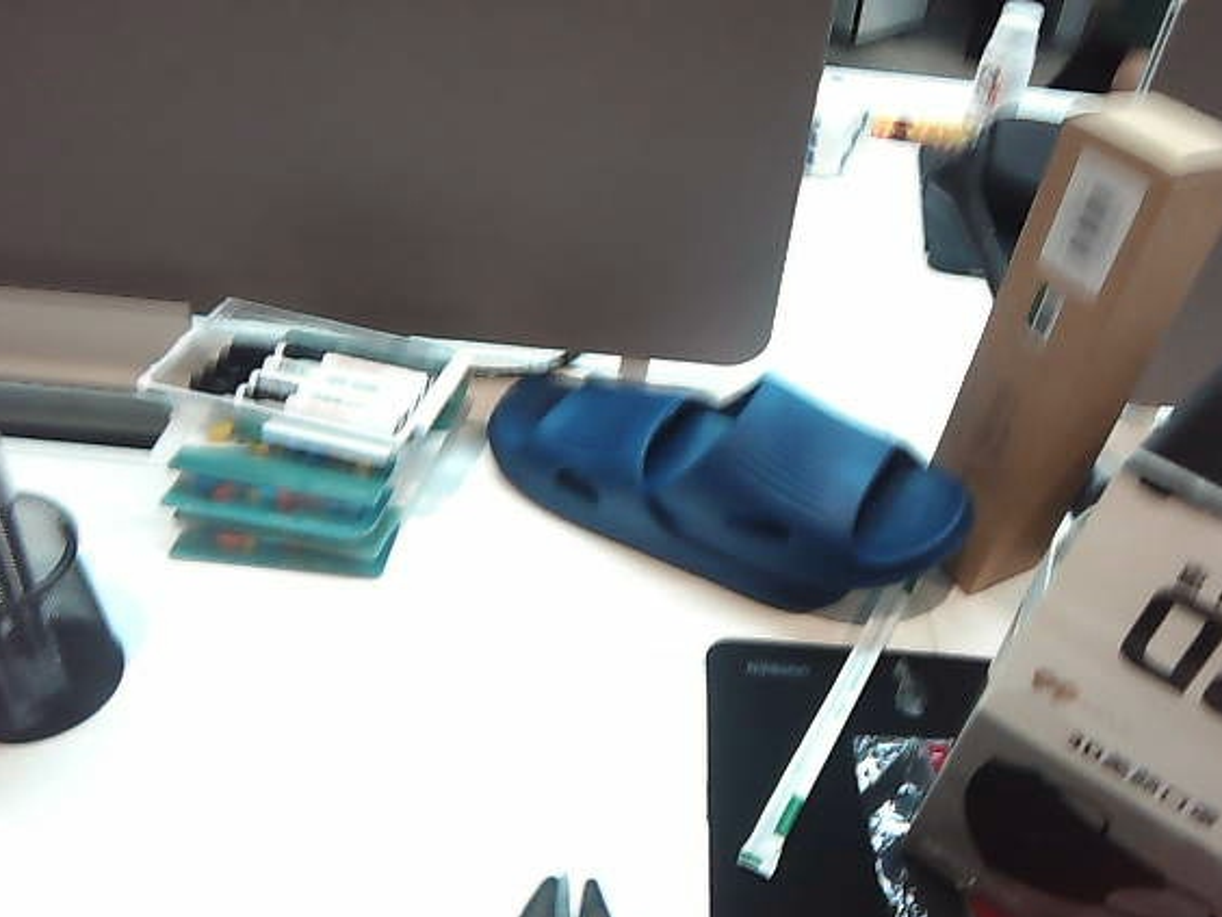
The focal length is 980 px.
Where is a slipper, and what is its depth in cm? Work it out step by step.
Location: (796, 508)
Opposite edges: (688, 570), (768, 380)
Size in pixels = √((768 − 688)² + (570 − 380)²) = 206 px
True size ≈ 12.9 cm
Distance = focal length × true size / size in pixels = 980 × 12.9 / 206 = 61.4 cm
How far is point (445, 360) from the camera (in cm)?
63.4
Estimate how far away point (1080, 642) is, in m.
0.360
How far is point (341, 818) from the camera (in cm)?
48.9
